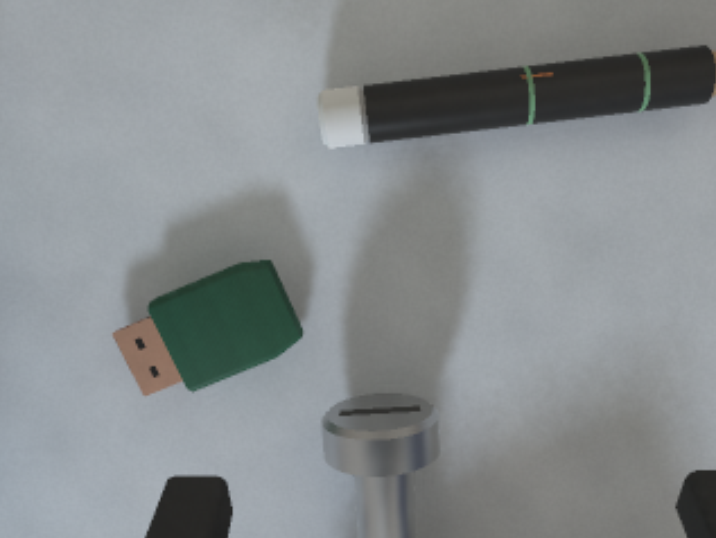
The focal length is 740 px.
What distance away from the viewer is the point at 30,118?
14.5 centimetres

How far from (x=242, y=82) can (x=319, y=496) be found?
0.086m

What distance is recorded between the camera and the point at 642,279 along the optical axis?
14.8 centimetres

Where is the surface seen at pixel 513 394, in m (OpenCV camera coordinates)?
(0.033, 0.026, 0.153)

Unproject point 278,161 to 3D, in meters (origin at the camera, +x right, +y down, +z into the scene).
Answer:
(-0.015, -0.021, 0.146)

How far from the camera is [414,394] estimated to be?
0.153 metres

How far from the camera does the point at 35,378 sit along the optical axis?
0.154 meters

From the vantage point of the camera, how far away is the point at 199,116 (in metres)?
0.145

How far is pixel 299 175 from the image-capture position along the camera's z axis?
0.146 m

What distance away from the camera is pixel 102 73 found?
0.471 feet

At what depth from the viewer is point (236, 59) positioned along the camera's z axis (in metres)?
0.143
